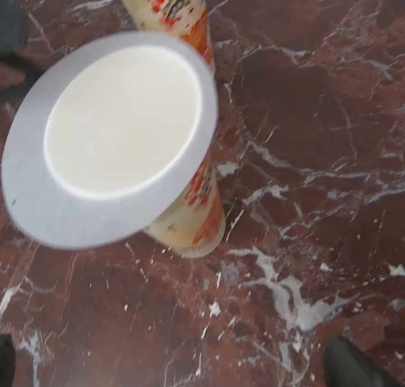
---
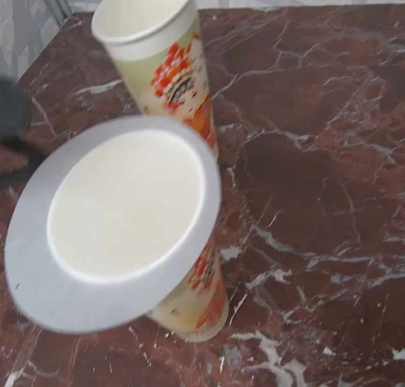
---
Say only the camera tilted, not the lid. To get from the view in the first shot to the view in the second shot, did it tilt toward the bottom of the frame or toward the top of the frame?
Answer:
Toward the top of the frame
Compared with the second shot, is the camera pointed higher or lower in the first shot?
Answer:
Lower
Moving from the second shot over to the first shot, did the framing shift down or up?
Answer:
Down
